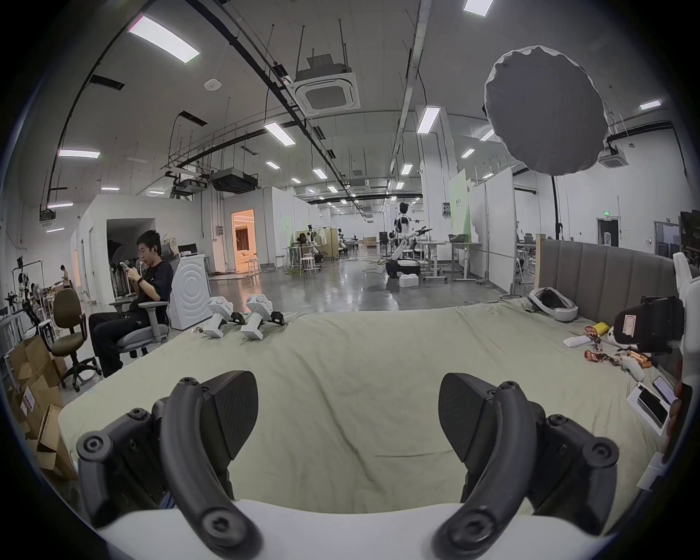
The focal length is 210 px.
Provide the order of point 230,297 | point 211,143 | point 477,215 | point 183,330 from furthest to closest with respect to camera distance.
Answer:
point 211,143, point 230,297, point 477,215, point 183,330

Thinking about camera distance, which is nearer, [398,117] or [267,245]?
[398,117]

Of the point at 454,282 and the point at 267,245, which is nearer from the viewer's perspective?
the point at 454,282

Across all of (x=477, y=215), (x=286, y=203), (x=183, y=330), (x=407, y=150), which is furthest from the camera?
(x=286, y=203)

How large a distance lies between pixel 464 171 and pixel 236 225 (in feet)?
24.072

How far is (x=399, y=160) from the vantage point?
21.375 ft

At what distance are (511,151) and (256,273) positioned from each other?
21.842 feet

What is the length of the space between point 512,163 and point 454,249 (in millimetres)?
5511

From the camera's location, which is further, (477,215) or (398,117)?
(398,117)

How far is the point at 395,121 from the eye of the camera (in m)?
5.169

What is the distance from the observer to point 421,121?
346.3cm

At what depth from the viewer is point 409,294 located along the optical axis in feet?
9.989

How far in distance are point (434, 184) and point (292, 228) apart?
5.125m

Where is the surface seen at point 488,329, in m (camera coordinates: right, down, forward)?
(0.548, 0.190, 0.686)

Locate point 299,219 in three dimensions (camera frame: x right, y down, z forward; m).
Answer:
(-1.845, -2.279, 7.310)

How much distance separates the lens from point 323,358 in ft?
2.043

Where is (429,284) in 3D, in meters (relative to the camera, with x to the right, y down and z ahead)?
(1.411, 0.060, 3.485)

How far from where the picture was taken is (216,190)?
6.056 m

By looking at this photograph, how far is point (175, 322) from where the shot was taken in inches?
70.27

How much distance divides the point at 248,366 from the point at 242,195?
305.99 inches

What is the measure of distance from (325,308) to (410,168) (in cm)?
614.5

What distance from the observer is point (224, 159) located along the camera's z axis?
17.798 ft

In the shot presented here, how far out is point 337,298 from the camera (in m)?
3.246
